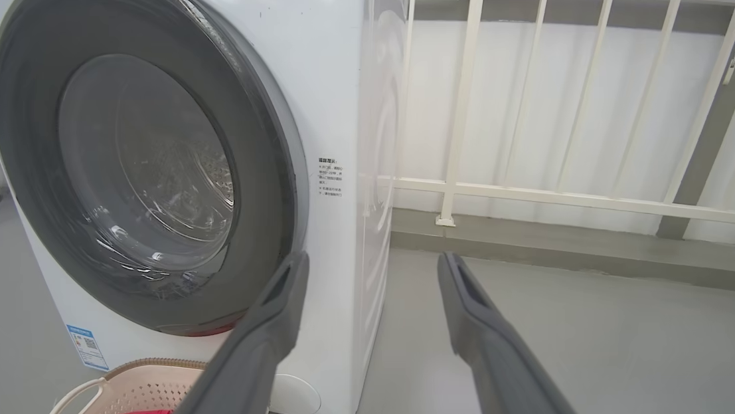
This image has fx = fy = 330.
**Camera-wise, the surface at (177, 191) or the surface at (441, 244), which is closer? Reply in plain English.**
The nearer to the camera, of the surface at (177, 191) and the surface at (441, 244), is the surface at (177, 191).

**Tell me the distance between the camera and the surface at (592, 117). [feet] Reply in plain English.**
The estimated depth of the surface at (592, 117) from the camera is 4.0 ft.

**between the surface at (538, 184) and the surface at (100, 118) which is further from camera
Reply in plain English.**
In terms of distance to the camera, between the surface at (538, 184) and the surface at (100, 118) the larger belongs to the surface at (538, 184).

